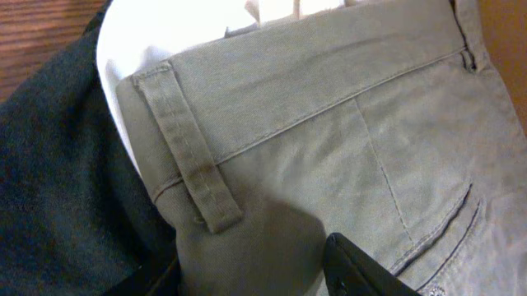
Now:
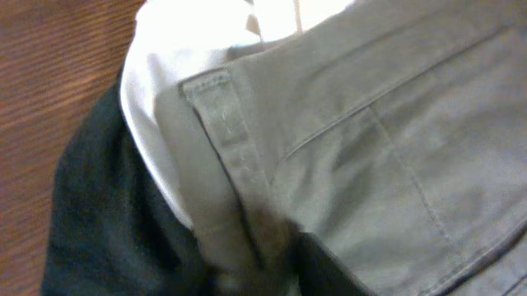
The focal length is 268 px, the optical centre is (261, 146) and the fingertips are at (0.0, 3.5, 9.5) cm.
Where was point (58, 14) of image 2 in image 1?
out of view
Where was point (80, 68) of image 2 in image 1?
[29, 10]
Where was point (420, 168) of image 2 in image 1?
[388, 162]
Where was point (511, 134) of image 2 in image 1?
[447, 143]
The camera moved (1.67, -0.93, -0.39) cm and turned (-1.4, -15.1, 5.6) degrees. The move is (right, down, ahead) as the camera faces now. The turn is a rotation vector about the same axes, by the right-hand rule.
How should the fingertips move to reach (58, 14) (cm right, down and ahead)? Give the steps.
In image 1: out of view, so can't triangulate
Estimated depth ≈ 12.9 cm
Right of the camera ≈ -9.9 cm
Down from the camera ≈ -6.5 cm
Offset = (right, down, depth) − fingertips = (-9.9, -6.5, 12.9) − (0.0, 3.5, 9.5) = (-9.9, -10.0, 3.4) cm
Between the fingers? no
